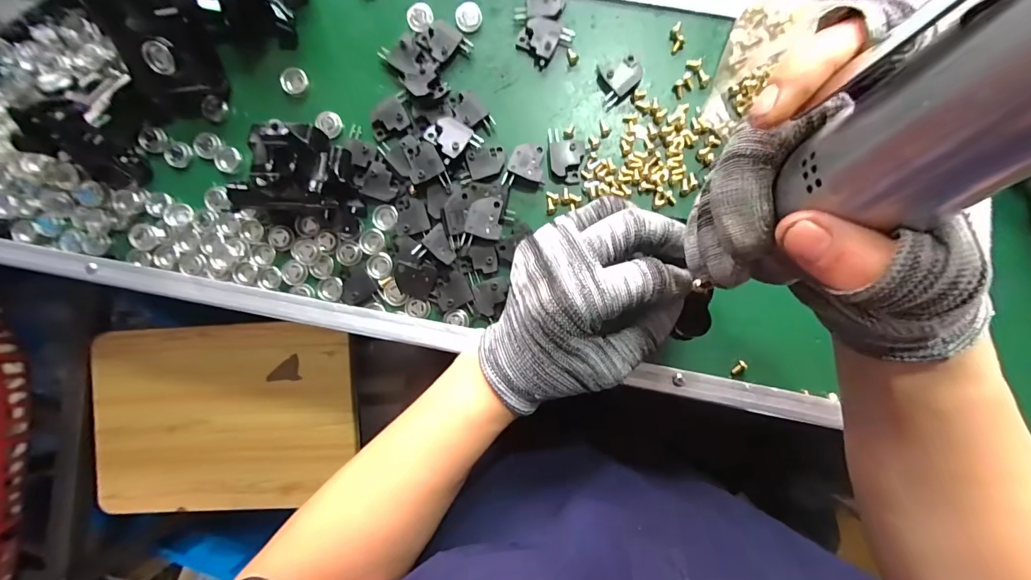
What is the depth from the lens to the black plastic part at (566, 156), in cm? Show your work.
Edge pixels: (564, 132), (565, 183)
Real size parallel to the image plane ~ 3.6 cm
Size in the image = sqrt((565 - 564)**2 + (183 - 132)**2) = 51 px
Focal length ~ 430 px
Distance from the camera = focal length * real size / size in the image = 430 * 3.6 / 51 = 30.4 cm
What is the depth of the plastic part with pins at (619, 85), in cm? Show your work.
Edge pixels: (598, 84), (643, 70)
Real size parallel to the image plane ~ 3.3 cm
Size in the image = sqrt((643 - 598)**2 + (84 - 70)**2) = 47 px
Distance from the camera = focal length * real size / size in the image = 430 * 3.3 / 47 = 30.2 cm
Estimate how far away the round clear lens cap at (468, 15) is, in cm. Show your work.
Edge pixels: (468, 1), (468, 34)
Real size parallel to the image plane ~ 2.3 cm
Size in the image = 34 - 1 = 33 px
Distance from the camera = focal length * real size / size in the image = 430 * 2.3 / 33 = 30.0 cm
